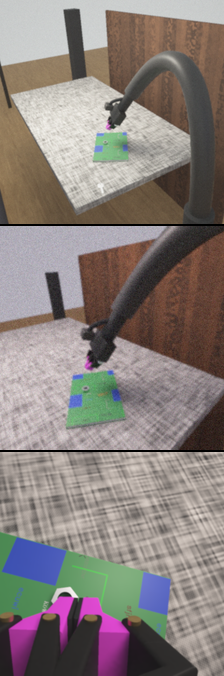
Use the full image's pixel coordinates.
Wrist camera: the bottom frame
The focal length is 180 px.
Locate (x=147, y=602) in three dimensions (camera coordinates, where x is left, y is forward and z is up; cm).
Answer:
(-3.2, 17.5, -3.6)

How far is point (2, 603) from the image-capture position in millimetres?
147

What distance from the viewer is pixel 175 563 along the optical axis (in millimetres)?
207

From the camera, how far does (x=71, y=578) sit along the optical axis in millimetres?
167

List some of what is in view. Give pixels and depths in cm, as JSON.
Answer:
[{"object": "nut", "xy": [62, 592], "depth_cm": 15.1}, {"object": "book", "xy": [15, 584], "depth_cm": 15.4}]

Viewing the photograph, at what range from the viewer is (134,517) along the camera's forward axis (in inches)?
8.47

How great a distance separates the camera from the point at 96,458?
23.3 cm

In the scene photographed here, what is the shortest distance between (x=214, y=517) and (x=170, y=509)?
2.27 inches

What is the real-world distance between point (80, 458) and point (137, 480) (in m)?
0.077

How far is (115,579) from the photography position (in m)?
0.176

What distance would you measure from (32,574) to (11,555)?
2.7cm

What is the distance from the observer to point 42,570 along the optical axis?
16.3cm

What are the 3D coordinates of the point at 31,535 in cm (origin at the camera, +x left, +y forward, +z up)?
(8.2, 18.1, 2.9)

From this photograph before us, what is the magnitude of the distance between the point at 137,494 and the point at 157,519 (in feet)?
0.130

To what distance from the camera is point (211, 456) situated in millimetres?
279
